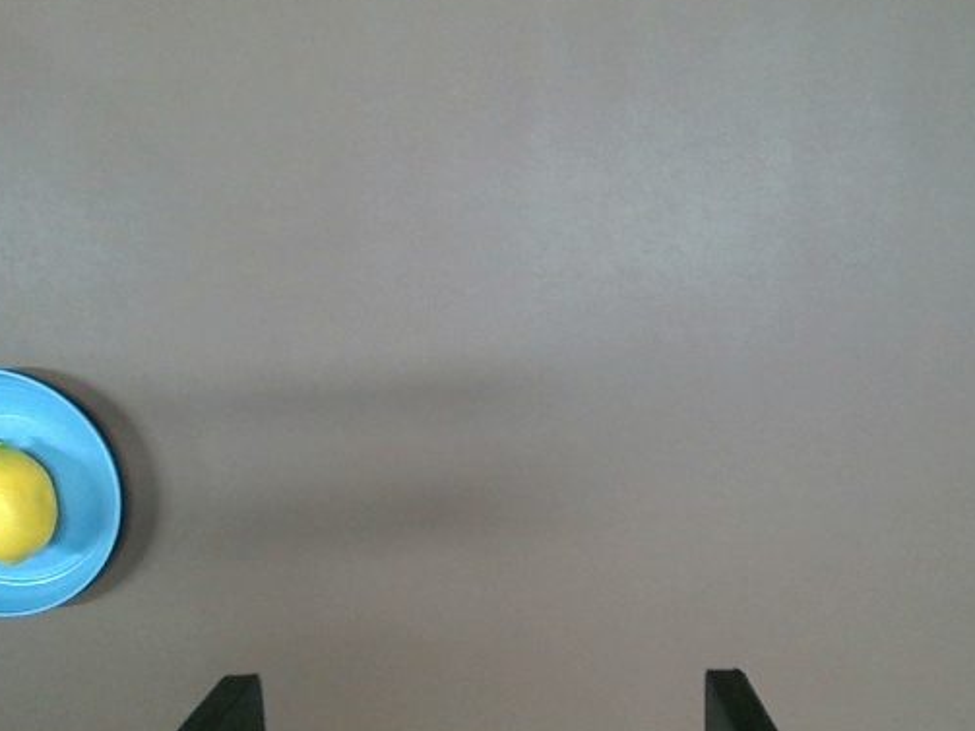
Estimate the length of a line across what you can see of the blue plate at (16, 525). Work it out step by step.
Actual size ≈ 19.4 cm
Edge pixels: (16, 373), (16, 615)
Apparent size = 615 - 373 = 242 px
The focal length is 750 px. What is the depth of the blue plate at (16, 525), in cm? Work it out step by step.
Distance = focal length * actual size / apparent size = 750 * 19.4 / 242 = 60.1 cm
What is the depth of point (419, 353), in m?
0.579
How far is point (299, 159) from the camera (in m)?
0.558
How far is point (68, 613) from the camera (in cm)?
61.4
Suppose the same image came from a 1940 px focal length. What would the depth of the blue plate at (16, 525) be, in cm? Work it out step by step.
Distance = focal length * actual size / apparent size = 1940 * 19.4 / 242 = 155.5 cm
